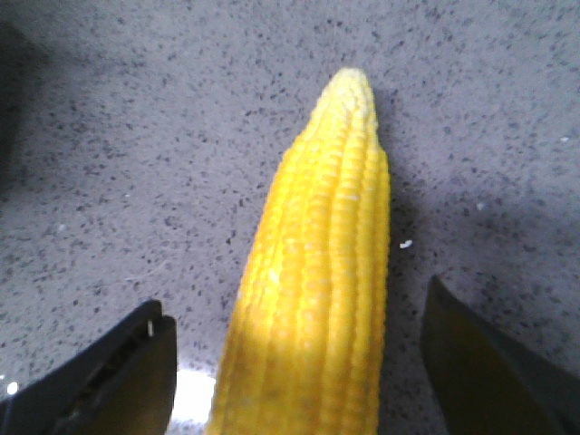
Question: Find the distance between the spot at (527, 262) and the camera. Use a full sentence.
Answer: The estimated depth of the spot at (527, 262) from the camera is 6.4 inches.

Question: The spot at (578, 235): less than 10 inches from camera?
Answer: yes

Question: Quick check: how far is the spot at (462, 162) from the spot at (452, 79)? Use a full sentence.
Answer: Going straight from the spot at (462, 162) to the spot at (452, 79) covers 1.5 inches.

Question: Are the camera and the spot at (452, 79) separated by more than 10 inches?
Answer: no

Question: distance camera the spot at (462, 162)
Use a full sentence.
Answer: By my estimate, the spot at (462, 162) is 7.0 inches from the camera.

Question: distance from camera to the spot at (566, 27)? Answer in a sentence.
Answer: The camera's distance to the spot at (566, 27) comes out to 7.4 inches.

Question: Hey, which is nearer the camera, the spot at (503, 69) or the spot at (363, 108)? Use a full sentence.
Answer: Of the spot at (503, 69) and the spot at (363, 108), the one in front from the camera's view is the spot at (363, 108).

